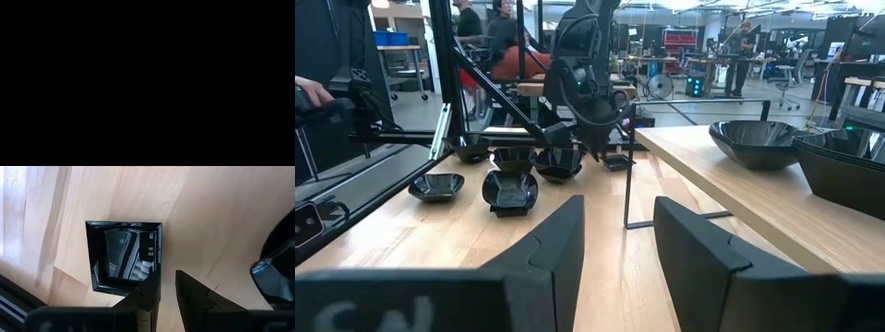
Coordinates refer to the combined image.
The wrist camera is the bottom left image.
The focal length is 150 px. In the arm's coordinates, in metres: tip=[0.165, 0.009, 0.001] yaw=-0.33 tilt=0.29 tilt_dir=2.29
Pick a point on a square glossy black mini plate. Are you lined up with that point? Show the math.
Square glossy black mini plate: pixel (123, 256)
Where the gripper would land: (166, 268)
Gap right in the image ≈ -0.036 m
Gap up in the image ≈ 0.011 m
Image right, in the arm's axes = (cos(yaw), sin(yaw)) = (cos(-0.33), sin(-0.33)) = (0.946, -0.324)
Image up, in the arm's axes = (-sin(yaw), cos(yaw)) = (0.324, 0.946)
Move = gap right × image right + gap up × image up = -0.036 × (0.946, -0.324) + 0.011 × (0.324, 0.946) = (-0.030, 0.022) m
Goal = tip + move = (0.165, 0.009) + (-0.030, 0.022) = (0.135, 0.031) m
Distance to move = √((-0.030)² + 0.022²) = 0.037 m
Lined up (within 0.02 m)? 0.037 ≥ 0.02, so no
